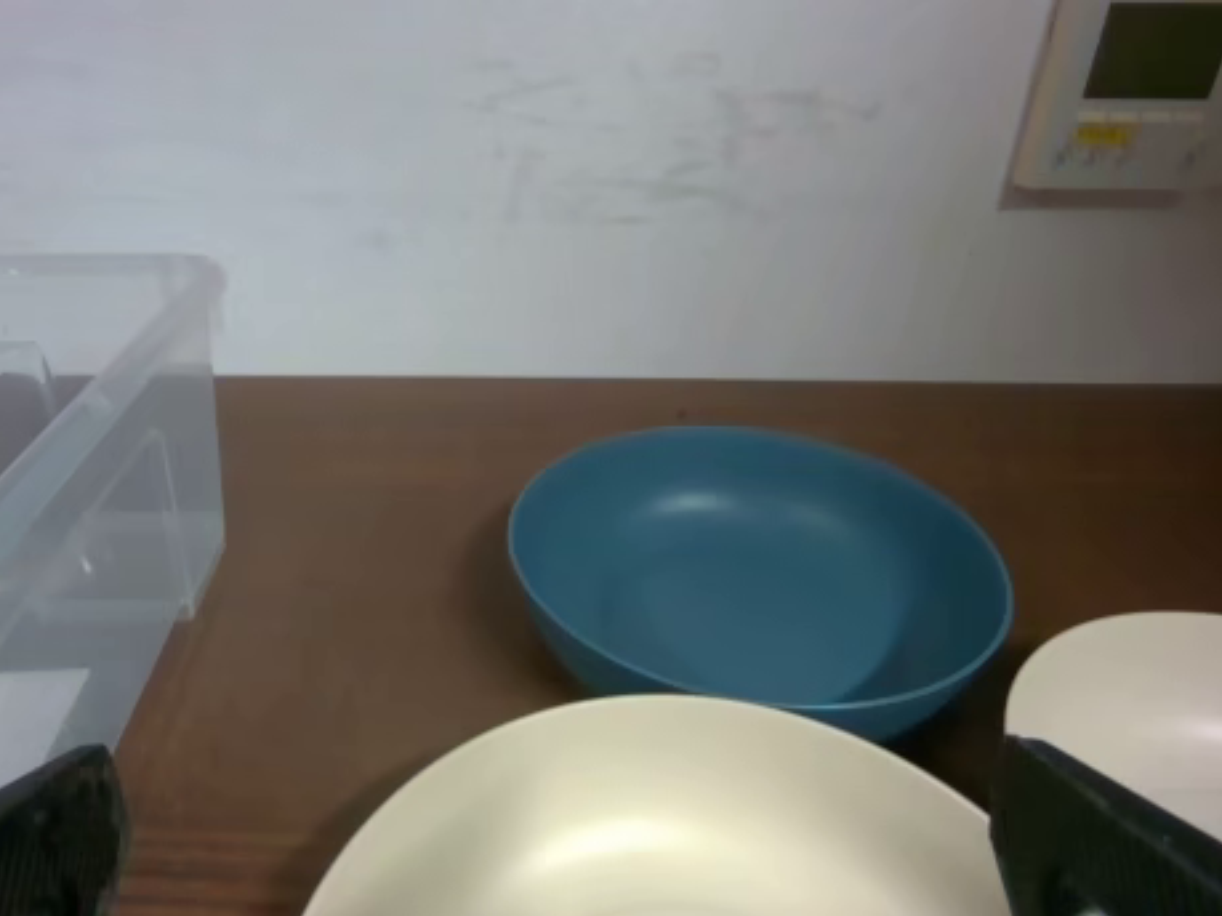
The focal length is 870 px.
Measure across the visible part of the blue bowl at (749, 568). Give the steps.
Actual span ≈ 19.3 cm
Edges: (510, 534), (1009, 616)
Span in pixels = √((1009 - 510)² + (616 - 534)²) = 506 px
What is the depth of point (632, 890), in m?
0.264
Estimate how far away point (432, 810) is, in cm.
24.3
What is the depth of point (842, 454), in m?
0.425
